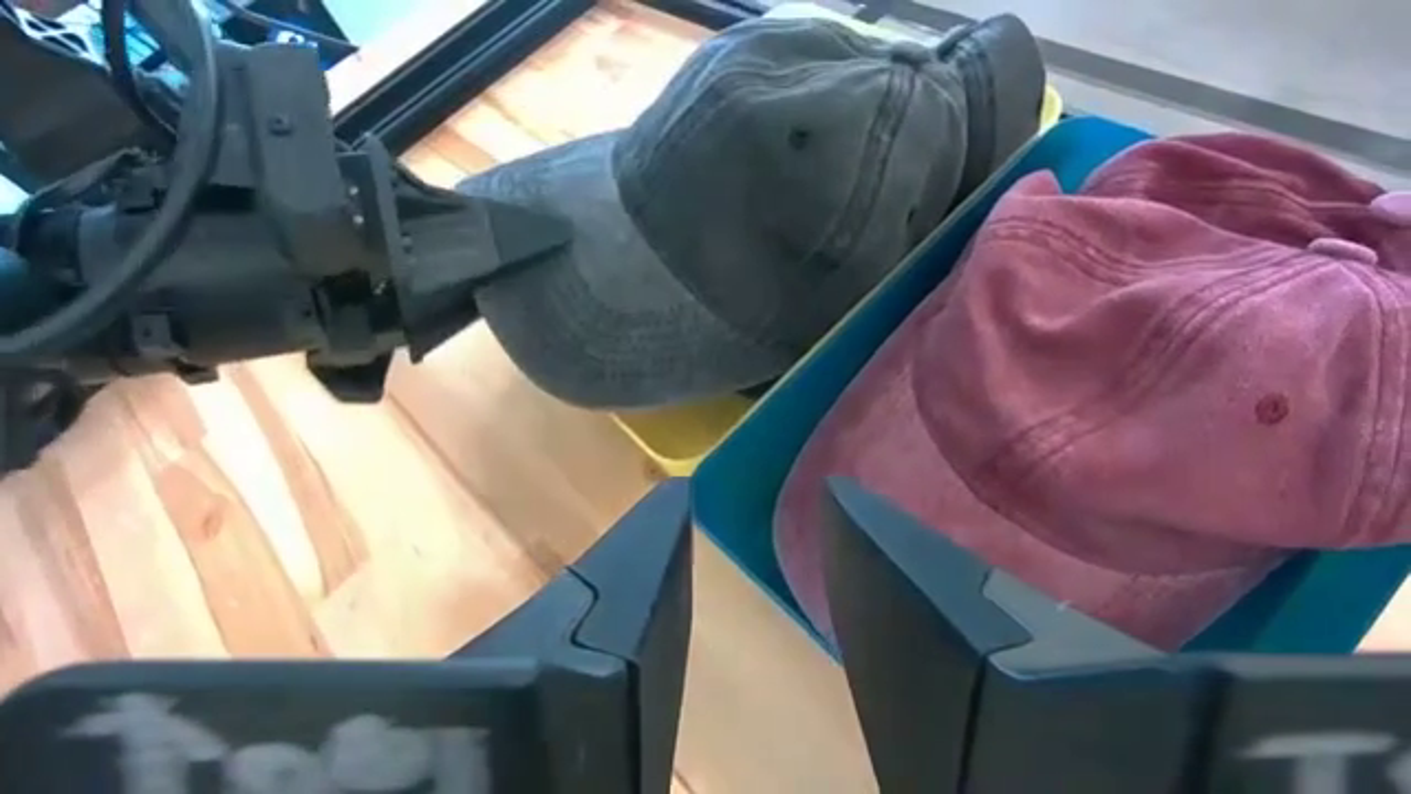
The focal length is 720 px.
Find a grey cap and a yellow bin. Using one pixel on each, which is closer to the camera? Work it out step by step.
Grey cap: at (821, 133), depth ≈ 27.2 cm
Yellow bin: at (677, 431), depth ≈ 36.6 cm
Compare the depths: 27.2 < 36.6
Closer: grey cap
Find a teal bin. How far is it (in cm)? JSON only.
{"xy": [1275, 627], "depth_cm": 24.1}
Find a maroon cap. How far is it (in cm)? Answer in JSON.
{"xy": [1125, 411], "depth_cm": 21.7}
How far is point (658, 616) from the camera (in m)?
0.070
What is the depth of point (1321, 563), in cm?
24.3
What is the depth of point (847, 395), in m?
0.286
